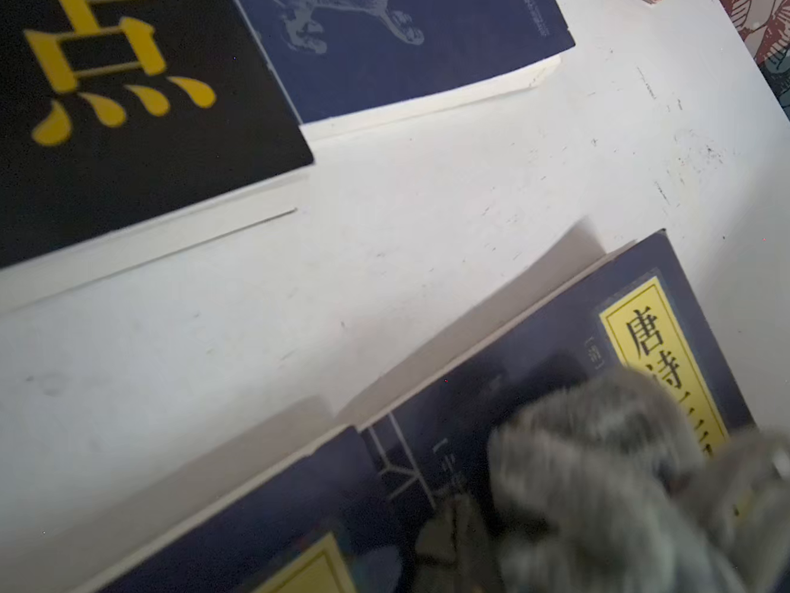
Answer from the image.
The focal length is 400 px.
After exchanging the two side halves of this picture, would the left half contain the part of the cover at (x=86, y=103)?
No.
Sliding the cover at (x=86, y=103) straight sideways out of the frame, which way is the longer trip, left or right?
Right.
